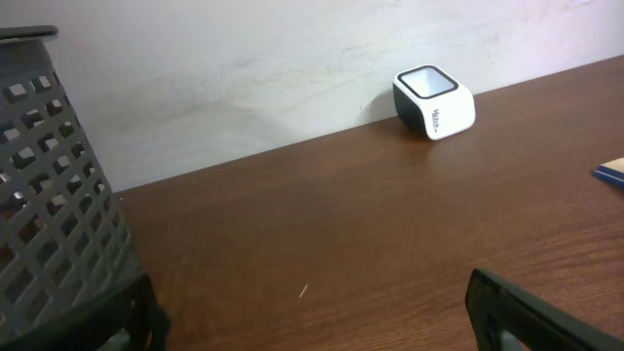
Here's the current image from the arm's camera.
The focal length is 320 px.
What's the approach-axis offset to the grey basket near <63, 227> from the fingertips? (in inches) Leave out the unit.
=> 6.6
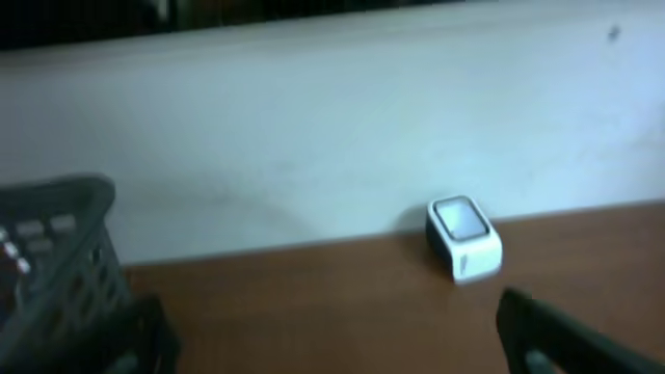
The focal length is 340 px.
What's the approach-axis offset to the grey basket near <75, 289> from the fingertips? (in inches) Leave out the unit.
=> 5.3
